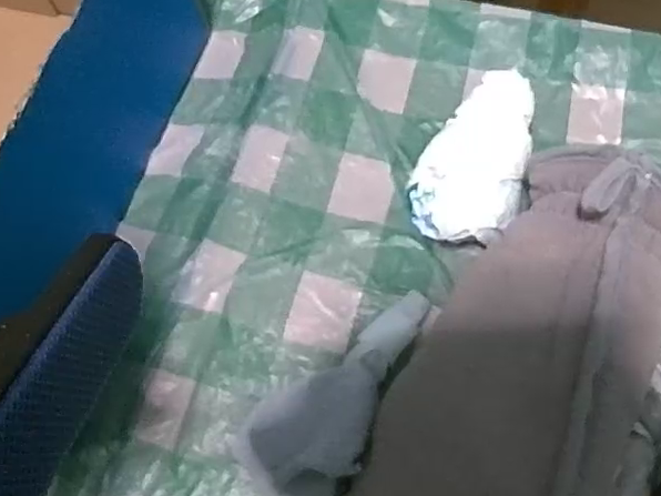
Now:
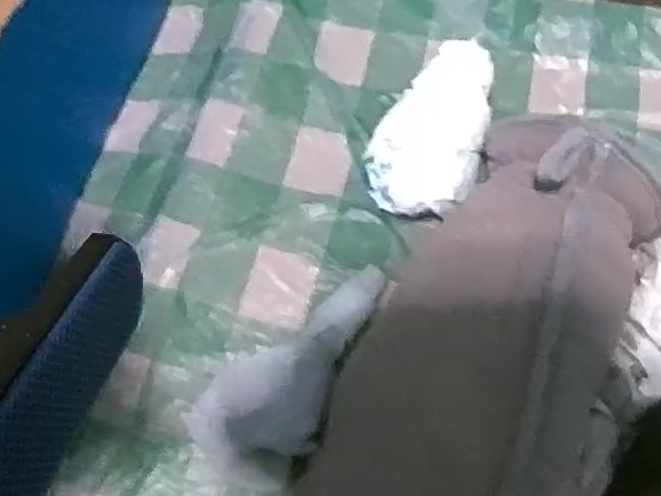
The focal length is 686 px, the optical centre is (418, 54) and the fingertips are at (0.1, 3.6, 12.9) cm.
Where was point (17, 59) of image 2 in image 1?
[61, 83]
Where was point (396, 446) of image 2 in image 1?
[441, 468]
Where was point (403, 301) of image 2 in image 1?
[446, 326]
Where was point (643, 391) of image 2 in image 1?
out of view
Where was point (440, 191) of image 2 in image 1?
[484, 219]
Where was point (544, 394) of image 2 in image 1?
[587, 419]
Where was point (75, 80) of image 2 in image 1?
[118, 103]
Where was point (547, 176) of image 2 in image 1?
[591, 207]
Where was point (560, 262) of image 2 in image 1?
[603, 290]
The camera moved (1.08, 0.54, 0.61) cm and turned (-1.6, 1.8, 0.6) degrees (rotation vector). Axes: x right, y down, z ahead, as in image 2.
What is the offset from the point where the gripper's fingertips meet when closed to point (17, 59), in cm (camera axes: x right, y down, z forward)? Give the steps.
Same point in image 1: (61, 83)
Lens distortion: too large to triangulate
Depth by eye ~ 26.5 cm
Right of the camera ~ -17.7 cm
Down from the camera ~ 0.2 cm
From the fingertips = (right, down, depth) - fingertips = (-17.7, 0.2, 26.5) - (0.1, 3.6, 12.9) = (-17.8, -3.4, 13.6) cm
Would closing now pinch that exact spot? no
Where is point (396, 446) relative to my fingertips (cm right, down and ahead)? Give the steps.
Same point in image 1: (441, 468)
Lens distortion: too large to triangulate
Depth by eye ~ 21.5 cm
Right of the camera ~ -0.8 cm
Down from the camera ~ 13.9 cm
From the fingertips = (right, down, depth) - fingertips = (-0.8, 13.9, 21.5) - (0.1, 3.6, 12.9) = (-0.9, 10.3, 8.6) cm
Would closing now pinch that exact spot? no
